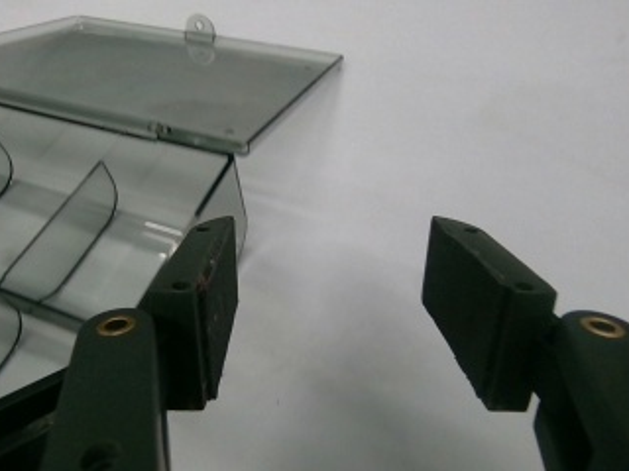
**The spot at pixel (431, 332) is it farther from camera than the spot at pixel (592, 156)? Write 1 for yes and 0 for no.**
0

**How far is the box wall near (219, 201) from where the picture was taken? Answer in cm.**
13.4 centimetres

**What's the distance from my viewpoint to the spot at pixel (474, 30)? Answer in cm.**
25.3 centimetres

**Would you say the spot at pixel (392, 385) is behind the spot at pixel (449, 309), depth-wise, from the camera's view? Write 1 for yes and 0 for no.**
1

